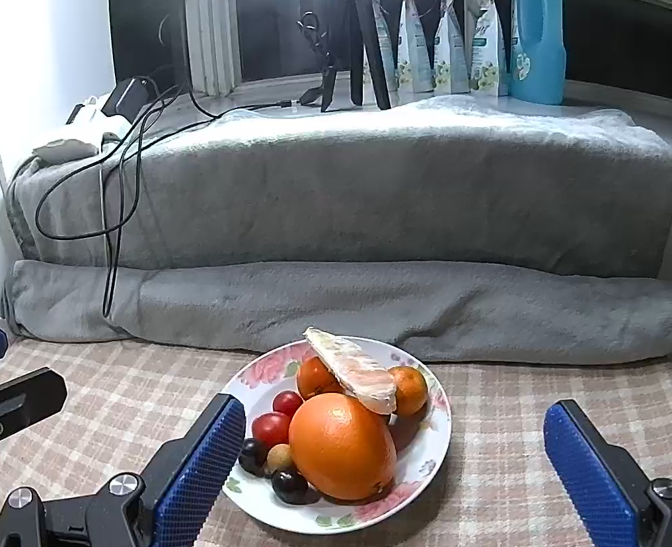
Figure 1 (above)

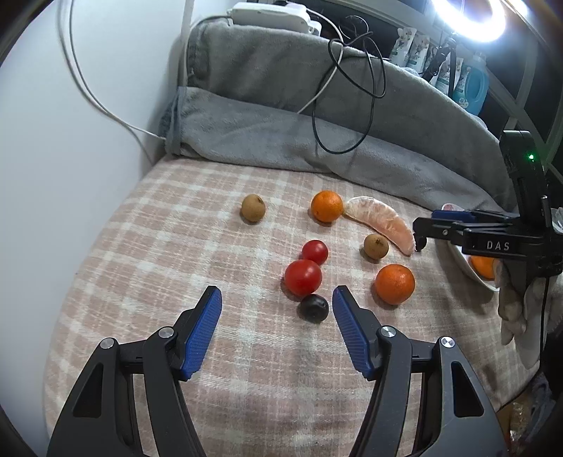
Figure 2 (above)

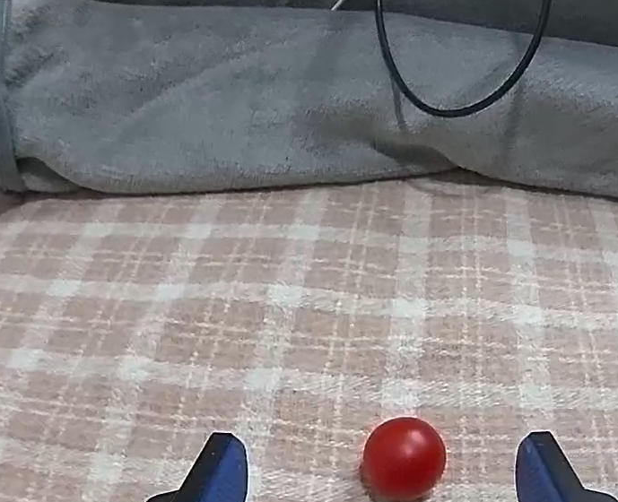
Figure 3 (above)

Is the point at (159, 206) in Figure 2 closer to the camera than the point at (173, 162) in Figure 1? Yes
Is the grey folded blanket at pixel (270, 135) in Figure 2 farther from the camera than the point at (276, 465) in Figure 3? Yes
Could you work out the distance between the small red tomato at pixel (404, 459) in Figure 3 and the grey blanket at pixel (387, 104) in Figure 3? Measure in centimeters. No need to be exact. About 17 cm
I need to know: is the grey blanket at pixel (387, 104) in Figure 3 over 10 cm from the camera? Yes
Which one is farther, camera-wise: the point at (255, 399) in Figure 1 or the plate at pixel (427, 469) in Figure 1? The point at (255, 399) in Figure 1
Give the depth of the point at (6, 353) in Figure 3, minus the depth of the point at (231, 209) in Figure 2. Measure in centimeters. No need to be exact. -3 cm
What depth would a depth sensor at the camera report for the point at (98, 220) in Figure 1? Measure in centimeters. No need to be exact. About 43 cm
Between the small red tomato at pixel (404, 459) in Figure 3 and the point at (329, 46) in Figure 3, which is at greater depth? The point at (329, 46) in Figure 3
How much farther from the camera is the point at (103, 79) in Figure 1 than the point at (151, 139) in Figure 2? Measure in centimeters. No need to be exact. 38 cm
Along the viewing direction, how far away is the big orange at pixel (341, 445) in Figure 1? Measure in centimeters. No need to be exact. About 22 cm
